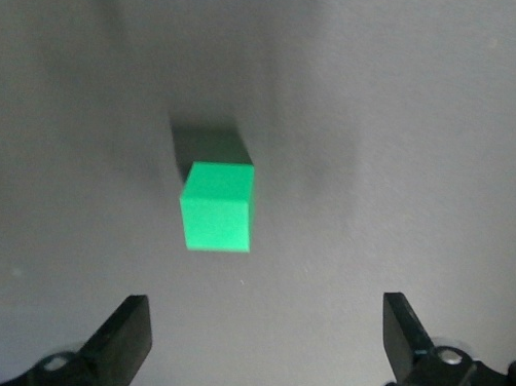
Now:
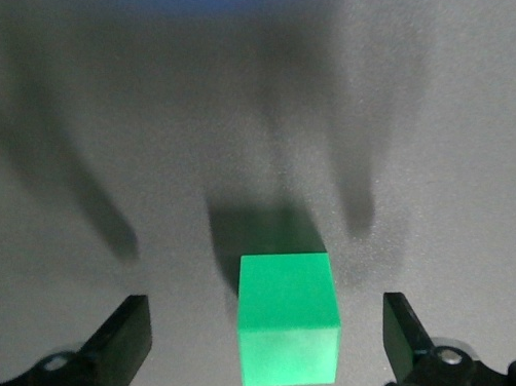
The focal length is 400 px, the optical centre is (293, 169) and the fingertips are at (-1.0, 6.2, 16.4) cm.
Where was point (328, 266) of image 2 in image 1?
[252, 172]
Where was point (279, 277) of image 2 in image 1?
[215, 175]
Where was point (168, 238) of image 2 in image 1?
[143, 145]
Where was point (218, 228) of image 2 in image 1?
[178, 140]
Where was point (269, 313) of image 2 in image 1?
[203, 192]
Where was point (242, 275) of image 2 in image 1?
[190, 173]
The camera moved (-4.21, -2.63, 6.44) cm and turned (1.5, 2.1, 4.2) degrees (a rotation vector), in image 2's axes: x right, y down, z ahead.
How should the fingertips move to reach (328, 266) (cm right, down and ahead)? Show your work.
In image 1: (252, 172)
Lens distortion: small
Corrected for the turn = (252, 172) rotated by (-1.5, -2.1, -4.2) degrees = (238, 186)
Disparity in x = 238 - 328 = -90 px
Pixels from centre = 238 - 293 = -55 px
Depth = (focal length * move right - pixels from centre * move ahead) / disparity = (400 * (-4.21) - (-55) * 6.44) / (-90) = (-1684 - (-354.2)) / (-90) = -1329.8 / (-90) = 14.8 cm
Right of the camera = (x - centre x) * depth / focal length = (328 - 293) * 14.8 / 400 = 1.3 cm
Down from the camera = (y - centre y) * depth / focal length = (266 - 169) * 14.8 / 400 = 3.6 cm
Offset = (right, down, depth) - fingertips = (1.3, 3.6, 14.8) - (-1.0, 6.2, 16.4) = (2.3, -2.6, -1.6) cm
Between the fingers? no
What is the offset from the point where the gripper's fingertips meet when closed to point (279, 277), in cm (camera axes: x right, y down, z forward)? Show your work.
In image 1: (215, 175)
Lens distortion: small
Corrected for the turn = (215, 175) rotated by (-1.5, -2.1, -4.2) degrees = (201, 192)
Disparity in y = 192 - 277 = -85 px
Pixels from centre = 192 - 169 = 23 px
Depth = (focal length * move down - pixels from centre * move ahead) / disparity = (400 * (-2.63) - 23 * 6.44) / (-85) = (-1052 - 148.12) / (-85) = -1200.12 / (-85) = 14.1 cm
Right of the camera = (x - centre x) * depth / focal length = (279 - 293) * 14.1 / 400 = -0.5 cm
Down from the camera = (y - centre y) * depth / focal length = (277 - 169) * 14.1 / 400 = 3.8 cm
Offset = (right, down, depth) - fingertips = (-0.5, 3.8, 14.1) - (-1.0, 6.2, 16.4) = (0.5, -2.4, -2.3) cm
Between the fingers? no
